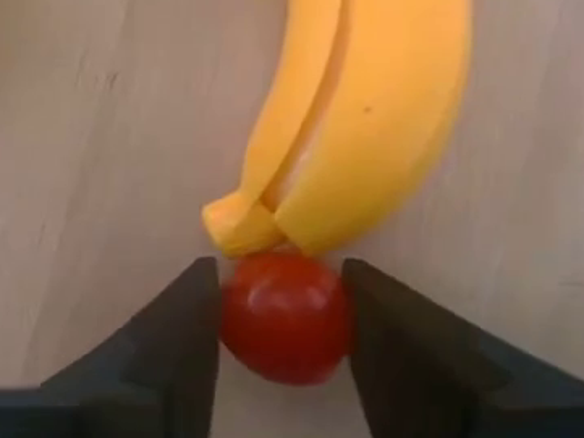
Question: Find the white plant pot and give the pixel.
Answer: No white plant pot in view, so I can't say.

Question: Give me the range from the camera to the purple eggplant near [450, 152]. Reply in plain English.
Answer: I can't answer that: there isn't a purple eggplant in the photo.

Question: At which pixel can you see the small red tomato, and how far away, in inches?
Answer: [282, 315], 3.7 inches

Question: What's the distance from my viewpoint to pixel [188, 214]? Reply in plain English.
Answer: The depth is 4.6 inches.

